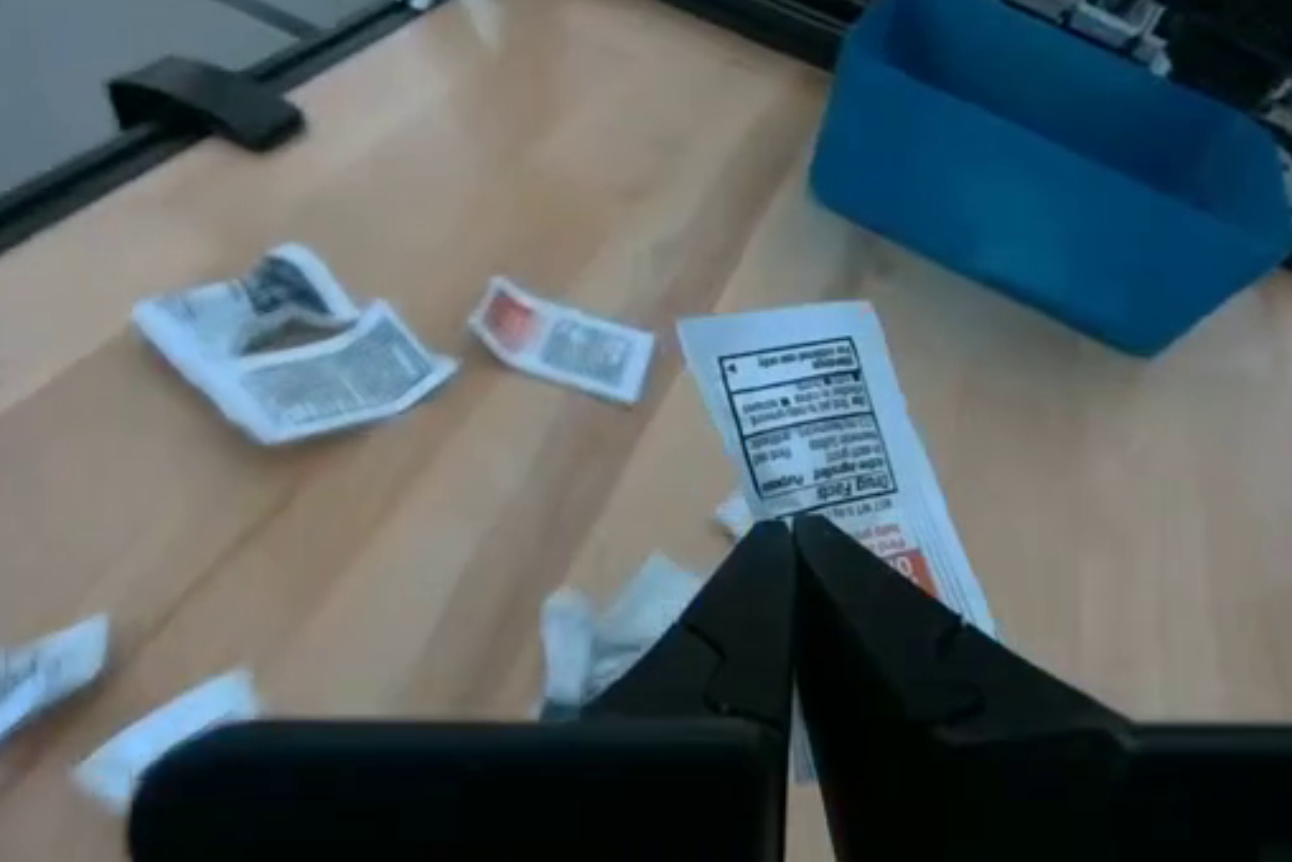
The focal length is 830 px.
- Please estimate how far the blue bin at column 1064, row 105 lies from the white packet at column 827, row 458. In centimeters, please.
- Roughly 34.6 centimeters.
